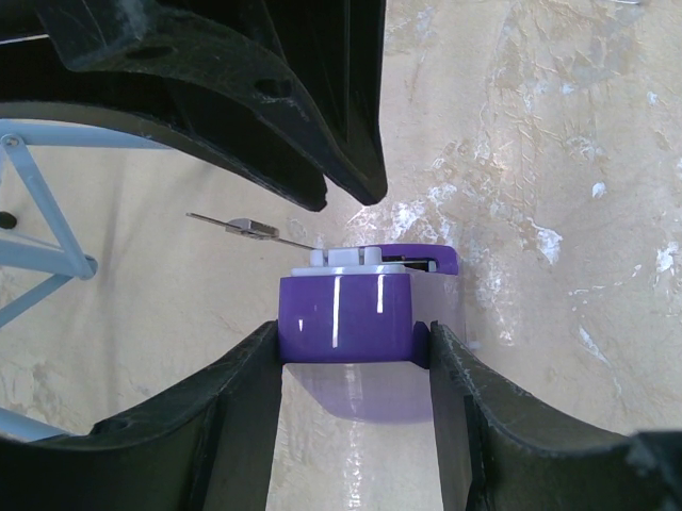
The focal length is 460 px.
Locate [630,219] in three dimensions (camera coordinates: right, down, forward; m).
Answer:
(0.185, -0.023, 0.277)

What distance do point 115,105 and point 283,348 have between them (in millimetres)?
76

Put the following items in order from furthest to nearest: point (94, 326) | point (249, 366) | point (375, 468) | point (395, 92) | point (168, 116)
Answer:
point (94, 326) > point (395, 92) > point (375, 468) > point (168, 116) > point (249, 366)

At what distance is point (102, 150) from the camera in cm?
47.9

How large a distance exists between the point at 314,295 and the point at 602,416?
0.230 m

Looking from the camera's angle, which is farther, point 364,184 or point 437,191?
point 437,191

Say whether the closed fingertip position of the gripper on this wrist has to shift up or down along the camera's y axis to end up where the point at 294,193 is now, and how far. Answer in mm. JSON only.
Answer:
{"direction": "up", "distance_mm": 49}

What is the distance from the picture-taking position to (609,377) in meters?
0.265

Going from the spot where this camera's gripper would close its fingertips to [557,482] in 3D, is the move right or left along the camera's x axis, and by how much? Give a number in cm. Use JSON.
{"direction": "right", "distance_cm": 1.7}

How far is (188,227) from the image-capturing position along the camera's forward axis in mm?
417

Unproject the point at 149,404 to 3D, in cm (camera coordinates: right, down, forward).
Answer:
(-3.5, 2.8, 8.8)

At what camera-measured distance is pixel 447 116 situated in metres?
0.340

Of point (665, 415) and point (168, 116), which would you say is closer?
point (168, 116)

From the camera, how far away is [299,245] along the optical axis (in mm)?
368

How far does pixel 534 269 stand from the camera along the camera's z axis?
295 millimetres

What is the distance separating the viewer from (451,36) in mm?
351

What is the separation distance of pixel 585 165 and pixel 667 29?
0.108m

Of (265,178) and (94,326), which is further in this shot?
(94,326)

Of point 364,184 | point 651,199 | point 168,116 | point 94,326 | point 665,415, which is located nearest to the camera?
point 168,116

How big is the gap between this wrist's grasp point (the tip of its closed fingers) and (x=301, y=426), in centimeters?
21.8

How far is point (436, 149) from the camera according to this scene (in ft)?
1.110

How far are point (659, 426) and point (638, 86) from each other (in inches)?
8.58

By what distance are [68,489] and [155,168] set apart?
1.431 feet

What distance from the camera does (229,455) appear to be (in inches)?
3.52

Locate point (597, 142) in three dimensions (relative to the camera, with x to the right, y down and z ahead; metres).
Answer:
(0.172, -0.077, 0.293)

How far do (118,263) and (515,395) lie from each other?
42.8 cm

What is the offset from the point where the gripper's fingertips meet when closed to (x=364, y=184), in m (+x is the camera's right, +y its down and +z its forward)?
(0.003, -0.050, 0.013)
